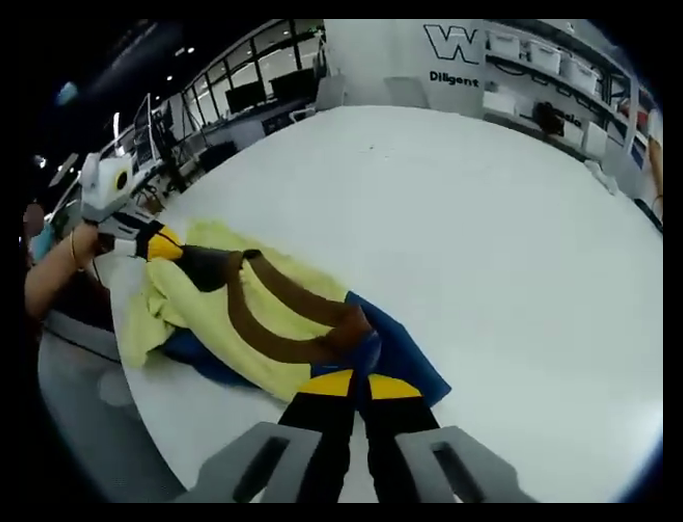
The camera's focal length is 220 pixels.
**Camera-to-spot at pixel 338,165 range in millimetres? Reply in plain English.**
From the viewpoint of this photo, the spot at pixel 338,165 is 374 mm away.

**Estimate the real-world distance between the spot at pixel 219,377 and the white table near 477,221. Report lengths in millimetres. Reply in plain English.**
In the real scene, the spot at pixel 219,377 and the white table near 477,221 are separated by 323 mm, point to point.

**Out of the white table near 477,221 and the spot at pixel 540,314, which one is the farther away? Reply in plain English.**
From the camera's viewpoint, the farther of the white table near 477,221 and the spot at pixel 540,314 is the white table near 477,221.

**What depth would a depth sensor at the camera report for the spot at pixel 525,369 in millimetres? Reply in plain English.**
In camera coordinates, the spot at pixel 525,369 has a depth of 112 mm.

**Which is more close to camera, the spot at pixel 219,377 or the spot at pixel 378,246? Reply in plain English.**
Measured from the camera, the closer of the spot at pixel 219,377 and the spot at pixel 378,246 is the spot at pixel 219,377.

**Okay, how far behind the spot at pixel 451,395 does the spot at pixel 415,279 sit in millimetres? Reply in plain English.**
Compared with the spot at pixel 451,395, the spot at pixel 415,279 is farther from the lens by 71 mm.

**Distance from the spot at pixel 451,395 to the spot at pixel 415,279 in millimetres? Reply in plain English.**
The real-world distance between the spot at pixel 415,279 and the spot at pixel 451,395 is approximately 107 mm.

